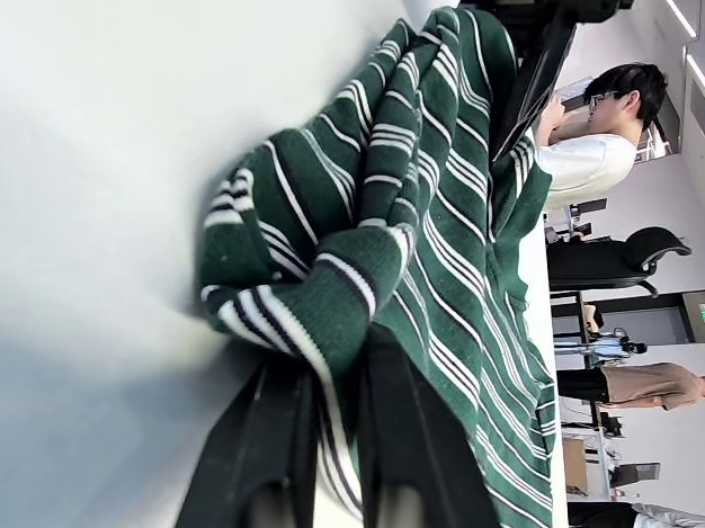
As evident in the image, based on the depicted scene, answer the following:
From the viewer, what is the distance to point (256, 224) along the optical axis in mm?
82

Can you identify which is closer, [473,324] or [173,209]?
[173,209]

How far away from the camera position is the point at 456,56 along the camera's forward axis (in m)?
0.164

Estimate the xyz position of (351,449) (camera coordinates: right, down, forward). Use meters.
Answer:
(0.000, 0.045, 0.079)

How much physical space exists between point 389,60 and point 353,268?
0.365 feet

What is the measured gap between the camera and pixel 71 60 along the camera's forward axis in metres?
0.069

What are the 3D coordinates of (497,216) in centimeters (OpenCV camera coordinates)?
(8.4, -2.7, 20.3)

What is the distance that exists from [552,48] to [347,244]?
18.5 centimetres

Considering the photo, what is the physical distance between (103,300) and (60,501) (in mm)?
36

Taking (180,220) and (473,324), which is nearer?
(180,220)

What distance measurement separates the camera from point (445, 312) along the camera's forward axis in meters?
0.138

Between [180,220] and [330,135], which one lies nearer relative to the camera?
[180,220]

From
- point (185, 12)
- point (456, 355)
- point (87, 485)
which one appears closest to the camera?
point (87, 485)

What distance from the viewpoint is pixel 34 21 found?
0.065m

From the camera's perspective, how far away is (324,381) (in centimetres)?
6.9

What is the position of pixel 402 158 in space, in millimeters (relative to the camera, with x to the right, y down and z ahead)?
(16, -34, 112)

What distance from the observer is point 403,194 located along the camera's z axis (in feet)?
0.351

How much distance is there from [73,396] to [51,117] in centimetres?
5.2

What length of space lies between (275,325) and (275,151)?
5.1 centimetres

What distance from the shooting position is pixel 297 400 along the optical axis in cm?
6.2

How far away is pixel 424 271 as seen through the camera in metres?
0.135

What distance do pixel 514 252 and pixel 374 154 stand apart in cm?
16.6

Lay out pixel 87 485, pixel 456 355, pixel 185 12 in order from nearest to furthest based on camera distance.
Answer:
pixel 87 485 → pixel 185 12 → pixel 456 355
